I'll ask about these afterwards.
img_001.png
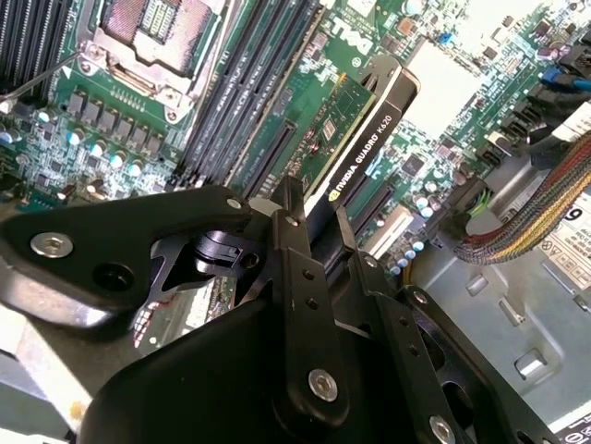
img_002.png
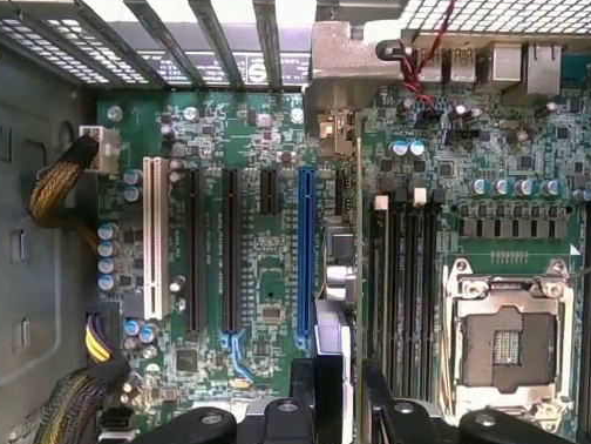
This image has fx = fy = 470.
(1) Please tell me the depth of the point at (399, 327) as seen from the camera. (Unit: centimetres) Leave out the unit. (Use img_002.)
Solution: 25.8
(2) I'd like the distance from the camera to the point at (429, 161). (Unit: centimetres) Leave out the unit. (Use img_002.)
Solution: 25.6
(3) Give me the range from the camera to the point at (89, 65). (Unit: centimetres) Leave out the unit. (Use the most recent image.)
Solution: 21.1
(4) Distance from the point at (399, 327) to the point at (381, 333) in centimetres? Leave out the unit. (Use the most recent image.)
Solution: 1.1
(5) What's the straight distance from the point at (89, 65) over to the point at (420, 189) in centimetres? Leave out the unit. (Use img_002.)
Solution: 16.9
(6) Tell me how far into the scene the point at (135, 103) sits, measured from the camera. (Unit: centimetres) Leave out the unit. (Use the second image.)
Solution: 25.3
